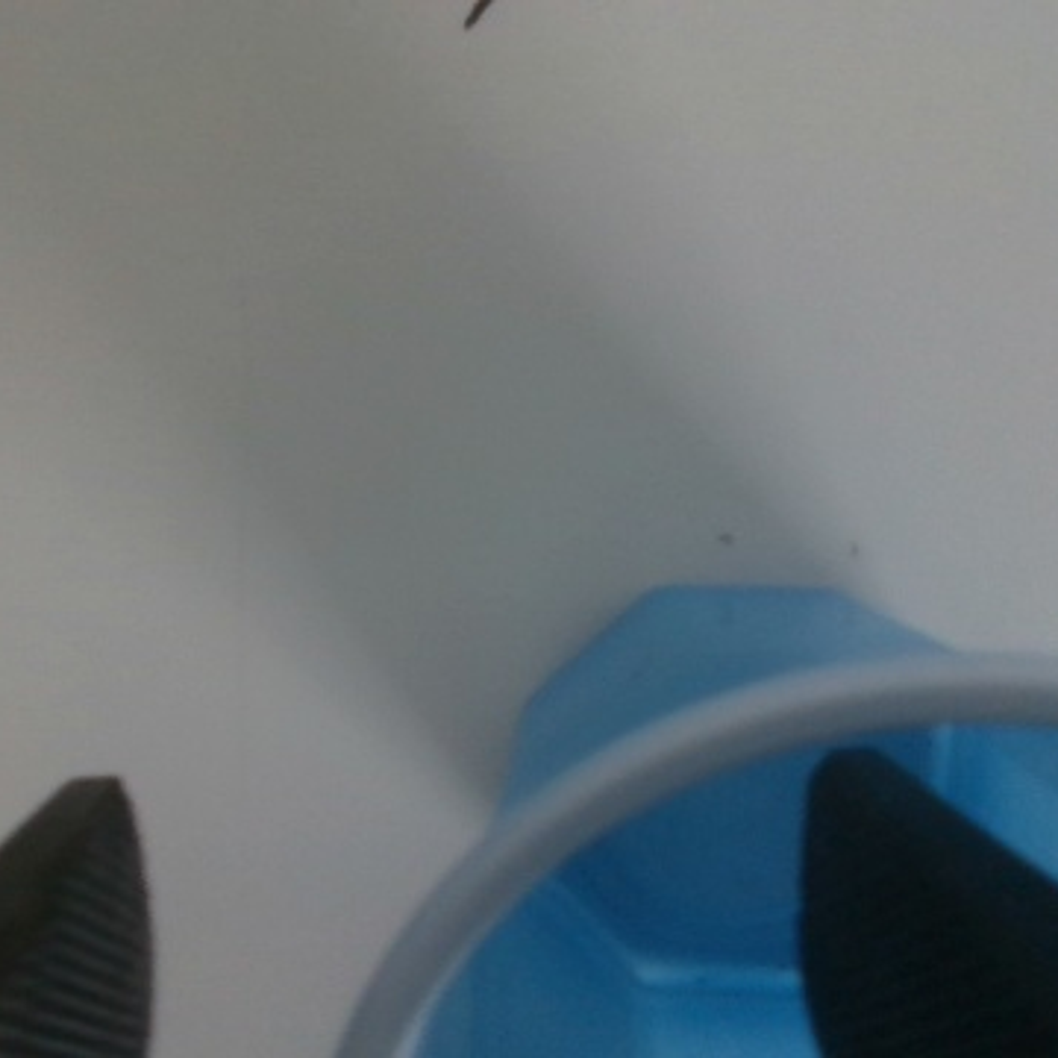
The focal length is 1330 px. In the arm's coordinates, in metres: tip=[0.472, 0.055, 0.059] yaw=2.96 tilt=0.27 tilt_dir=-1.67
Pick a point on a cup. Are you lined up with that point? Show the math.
Cup: at (730, 747)
Spot straight below the gripper: (480, 758)
Offset right in the image ~ 0.028 m
Offset up in the image ~ 0.002 m
Image right, in the arm's axes = (cos(yaw), sin(yaw)) = (cos(2.96), sin(2.96)) = (-0.984, 0.181)
Image up, in the arm's axes = (-sin(yaw), cos(yaw)) = (-0.181, -0.984)
Move = offset right * image right + offset up * image up = 0.028 * (-0.984, 0.181) + 0.002 * (-0.181, -0.984) = (-0.028, 0.003) m
Goal = tip + move = (0.472, 0.055) + (-0.028, 0.003) = (0.444, 0.058) m
Distance to move = sqrt((-0.028)**2 + 0.003**2) = 0.028 m
Lined up (within 0.02 m)? 0.028 >= 0.02, so no
